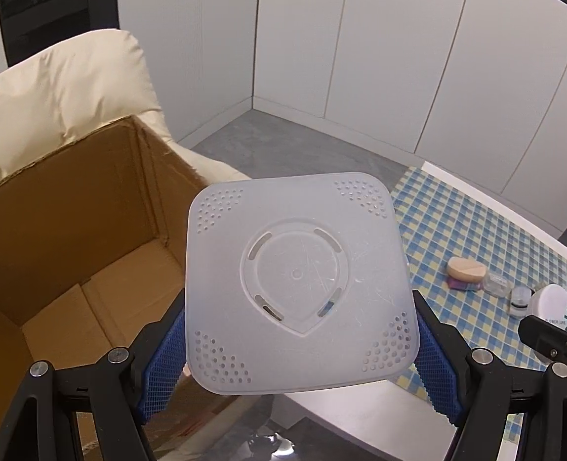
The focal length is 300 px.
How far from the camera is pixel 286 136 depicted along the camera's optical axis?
1427mm

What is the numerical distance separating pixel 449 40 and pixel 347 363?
4.076 feet

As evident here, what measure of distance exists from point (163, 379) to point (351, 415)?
28.1cm

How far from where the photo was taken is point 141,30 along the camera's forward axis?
75.8 cm

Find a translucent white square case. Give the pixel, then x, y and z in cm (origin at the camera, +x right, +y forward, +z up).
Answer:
[298, 283], at (0.5, 10.1, -1.8)

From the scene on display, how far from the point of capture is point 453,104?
3.367ft

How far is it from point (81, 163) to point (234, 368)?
12.26 inches

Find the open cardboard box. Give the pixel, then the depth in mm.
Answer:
(54, 276), 332 mm

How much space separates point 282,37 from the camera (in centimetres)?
122.1

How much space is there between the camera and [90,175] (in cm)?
30.2

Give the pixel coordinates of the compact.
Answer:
(555, 308)

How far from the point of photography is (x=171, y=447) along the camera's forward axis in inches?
10.19

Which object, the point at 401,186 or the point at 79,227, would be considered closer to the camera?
the point at 79,227

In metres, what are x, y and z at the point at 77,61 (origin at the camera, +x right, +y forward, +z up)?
(-0.344, 0.354, 0.270)

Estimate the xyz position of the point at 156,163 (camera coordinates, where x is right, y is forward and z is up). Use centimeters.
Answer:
(-14.7, 32.1, 7.4)

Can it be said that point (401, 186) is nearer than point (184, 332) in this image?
No

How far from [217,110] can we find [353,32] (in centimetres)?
72.5

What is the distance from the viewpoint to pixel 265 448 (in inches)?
23.53

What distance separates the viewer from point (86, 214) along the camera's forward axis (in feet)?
1.07

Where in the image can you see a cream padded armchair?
[29,108]
